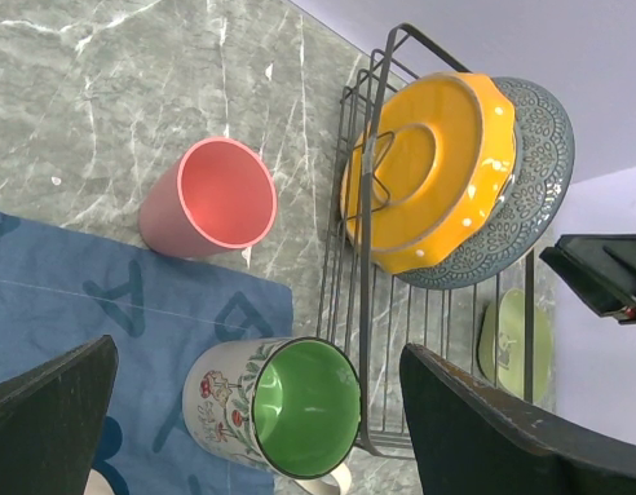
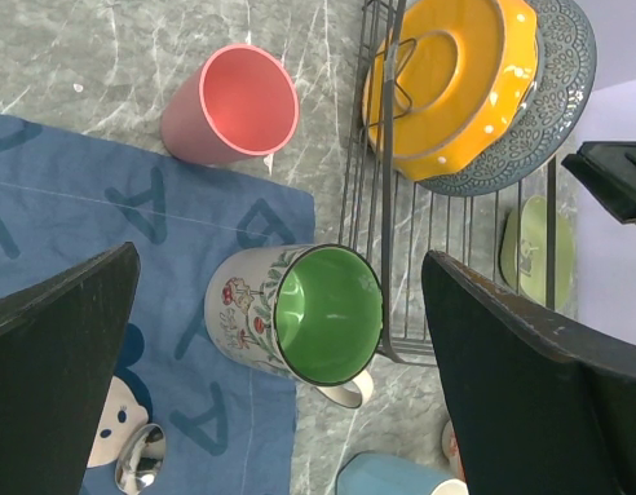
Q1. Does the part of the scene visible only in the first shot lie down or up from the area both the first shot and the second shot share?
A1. up

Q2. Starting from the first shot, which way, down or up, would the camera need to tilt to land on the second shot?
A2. down

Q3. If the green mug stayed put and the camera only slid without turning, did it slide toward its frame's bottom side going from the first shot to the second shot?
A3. yes

